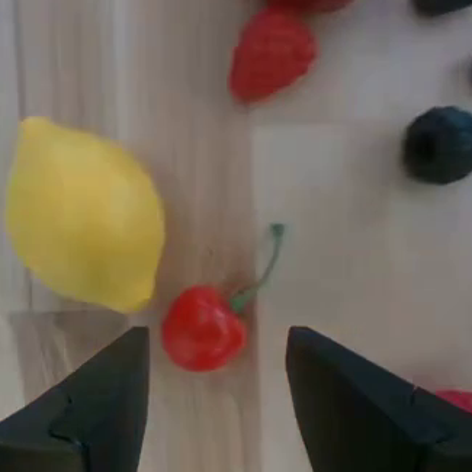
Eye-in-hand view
From the camera's view, which of right or left makes the statement 'the yellow lemon lies to the ___ of the strawberry seen at 270,51' untrue?
right
With x counting up from the image's left edge, would assigning the strawberry seen at 270,51's x to the yellow lemon by mistake give an x that is too large or too small?
too large
Cropping in from just one edge, from which edge, top or bottom, would the strawberry seen at 270,51 survive longer than the yellow lemon?
bottom
